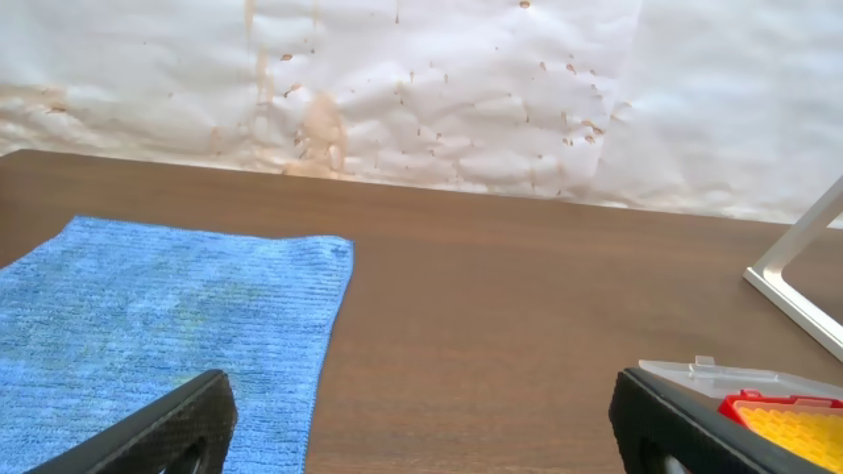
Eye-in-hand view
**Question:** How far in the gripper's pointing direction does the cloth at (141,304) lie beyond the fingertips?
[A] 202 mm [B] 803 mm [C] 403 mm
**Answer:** [A]

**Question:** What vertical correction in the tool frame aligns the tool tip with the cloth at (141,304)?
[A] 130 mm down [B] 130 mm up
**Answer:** [A]

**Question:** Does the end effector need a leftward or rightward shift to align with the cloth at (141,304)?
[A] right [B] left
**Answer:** [B]

